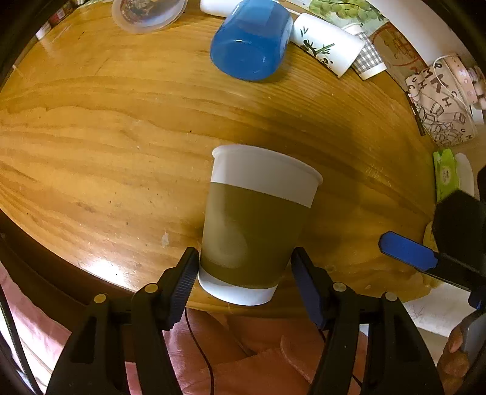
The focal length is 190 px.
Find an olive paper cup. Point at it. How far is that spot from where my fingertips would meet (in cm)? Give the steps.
Where the fingertips would meet: pixel (242, 251), depth ~ 13.1 cm
Olive paper cup: pixel (253, 224), depth ~ 8.7 cm
Ahead = object depth - fingertip depth = 8.7 - 13.1 = -4.4 cm
Right of the fingertips ~ 0.5 cm
Down from the fingertips ~ -2.4 cm
Total distance = sqrt(ahead**2 + right**2 + down**2) = sqrt((-4.4)**2 + 0.5**2 + (-2.4)**2) = 5.0 cm
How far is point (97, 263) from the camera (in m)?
0.116
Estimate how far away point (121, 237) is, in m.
0.124
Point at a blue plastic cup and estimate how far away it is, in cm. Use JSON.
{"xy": [250, 50], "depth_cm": 11.4}
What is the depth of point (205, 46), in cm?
14.8
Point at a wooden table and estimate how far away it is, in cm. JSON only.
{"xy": [90, 151], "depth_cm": 11.9}
